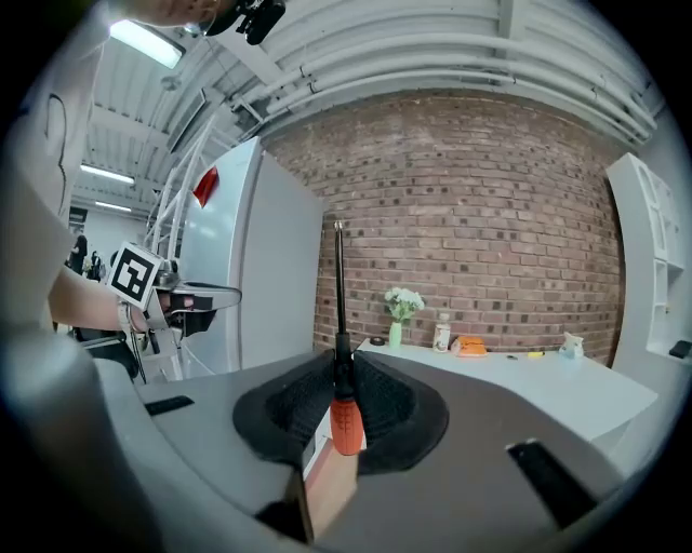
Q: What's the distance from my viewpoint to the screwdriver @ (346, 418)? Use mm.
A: The depth is 97 mm.
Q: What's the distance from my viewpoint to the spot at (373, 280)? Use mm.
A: The depth is 874 mm.
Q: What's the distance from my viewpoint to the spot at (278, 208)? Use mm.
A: The depth is 588 mm.
